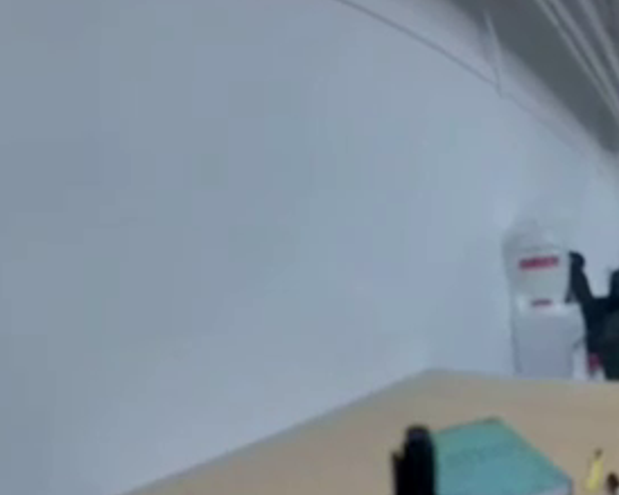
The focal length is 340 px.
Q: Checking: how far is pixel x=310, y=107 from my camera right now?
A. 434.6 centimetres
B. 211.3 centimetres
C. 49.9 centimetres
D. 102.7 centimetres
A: D. 102.7 centimetres
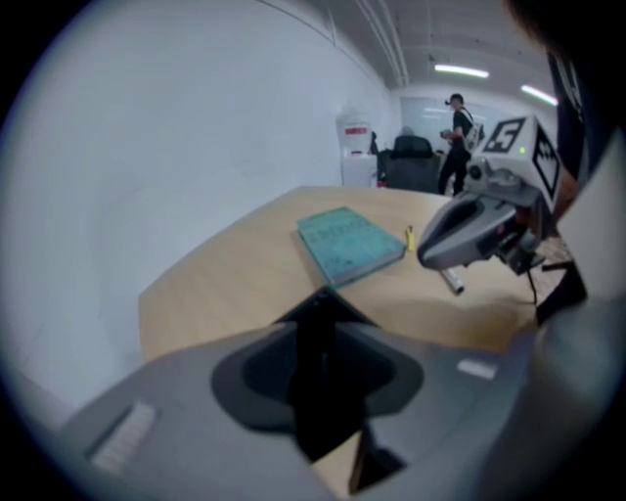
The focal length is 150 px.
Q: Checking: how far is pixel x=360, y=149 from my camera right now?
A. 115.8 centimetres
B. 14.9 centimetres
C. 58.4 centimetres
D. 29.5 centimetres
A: A. 115.8 centimetres
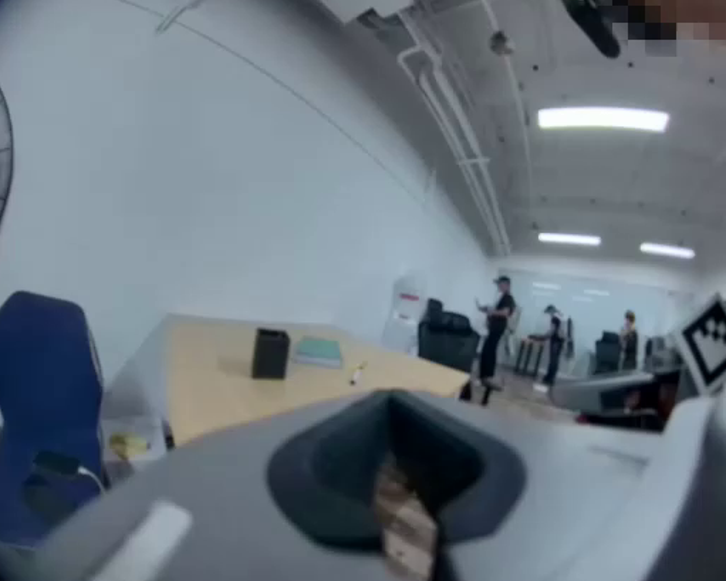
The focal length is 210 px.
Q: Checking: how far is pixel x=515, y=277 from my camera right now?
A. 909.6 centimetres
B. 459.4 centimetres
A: B. 459.4 centimetres
